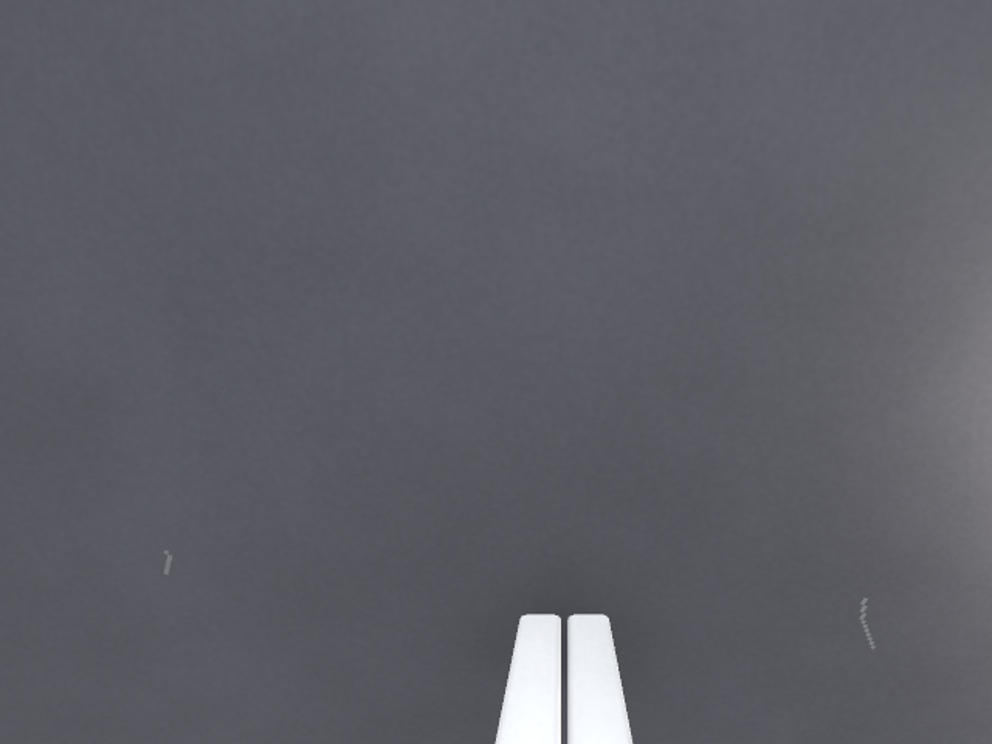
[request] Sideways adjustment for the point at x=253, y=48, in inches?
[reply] Something like 1.0 inches to the left.
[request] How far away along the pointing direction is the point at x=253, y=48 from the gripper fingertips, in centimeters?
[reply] 0.6 centimeters ahead.
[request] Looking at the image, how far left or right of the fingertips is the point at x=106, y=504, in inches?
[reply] 2.0 inches to the left, roughly.
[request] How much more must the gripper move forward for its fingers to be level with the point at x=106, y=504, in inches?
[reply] Estimated 0.2 inches.
